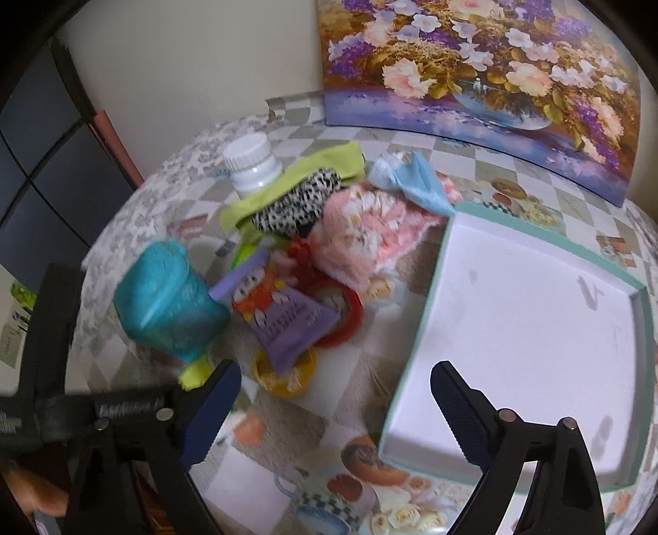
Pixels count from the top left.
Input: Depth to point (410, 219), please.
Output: 21.5 centimetres
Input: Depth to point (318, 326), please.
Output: 18.1 centimetres
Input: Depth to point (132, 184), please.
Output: 107.9 centimetres
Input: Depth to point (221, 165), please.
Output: 40.9 centimetres
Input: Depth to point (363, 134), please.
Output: 36.7 centimetres
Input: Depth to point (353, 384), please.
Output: 18.3 centimetres
